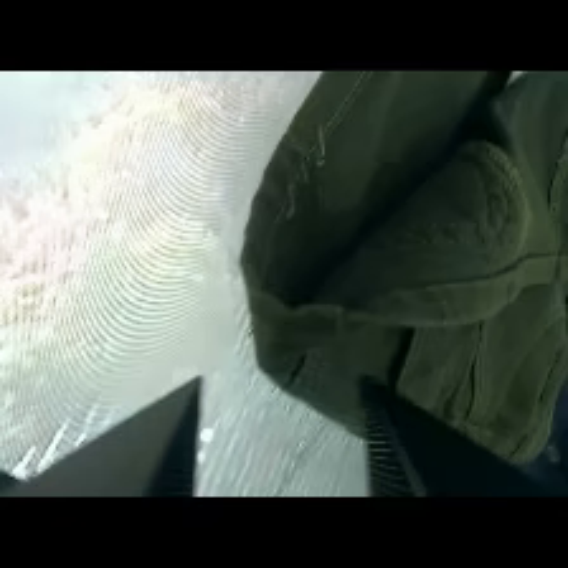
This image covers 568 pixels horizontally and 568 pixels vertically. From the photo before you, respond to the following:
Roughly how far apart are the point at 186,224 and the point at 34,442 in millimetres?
73

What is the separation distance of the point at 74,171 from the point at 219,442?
11.0 cm

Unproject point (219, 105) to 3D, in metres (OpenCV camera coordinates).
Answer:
(-0.013, -0.056, 0.180)

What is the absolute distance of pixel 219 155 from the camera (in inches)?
7.25

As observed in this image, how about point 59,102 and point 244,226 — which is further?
point 244,226

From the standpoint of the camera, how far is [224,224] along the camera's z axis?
19.2 centimetres

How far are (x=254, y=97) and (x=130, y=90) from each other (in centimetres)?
4.7

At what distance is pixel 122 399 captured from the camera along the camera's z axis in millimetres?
177

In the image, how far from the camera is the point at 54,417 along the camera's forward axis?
0.160m

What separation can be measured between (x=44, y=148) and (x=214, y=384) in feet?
0.318

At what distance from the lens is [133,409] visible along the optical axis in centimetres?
18.1

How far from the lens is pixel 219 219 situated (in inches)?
7.48

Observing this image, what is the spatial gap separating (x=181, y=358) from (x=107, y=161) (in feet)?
0.218

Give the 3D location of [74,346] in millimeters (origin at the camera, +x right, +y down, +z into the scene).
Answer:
(-50, 14, 160)

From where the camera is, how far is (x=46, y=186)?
0.475ft

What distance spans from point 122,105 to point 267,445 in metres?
0.140

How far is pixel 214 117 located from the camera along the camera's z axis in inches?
7.06

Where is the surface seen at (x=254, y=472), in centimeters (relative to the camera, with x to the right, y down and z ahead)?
(-0.4, 7.0, 23.6)

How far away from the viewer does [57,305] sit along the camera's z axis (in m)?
0.154

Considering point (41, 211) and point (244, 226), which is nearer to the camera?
point (41, 211)
